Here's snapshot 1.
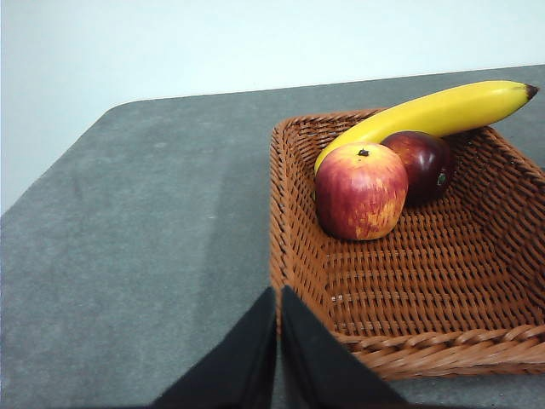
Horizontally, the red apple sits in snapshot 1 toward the right.
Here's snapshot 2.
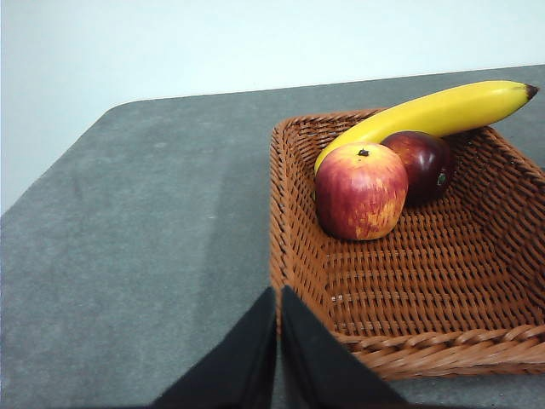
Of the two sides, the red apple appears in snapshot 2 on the right.
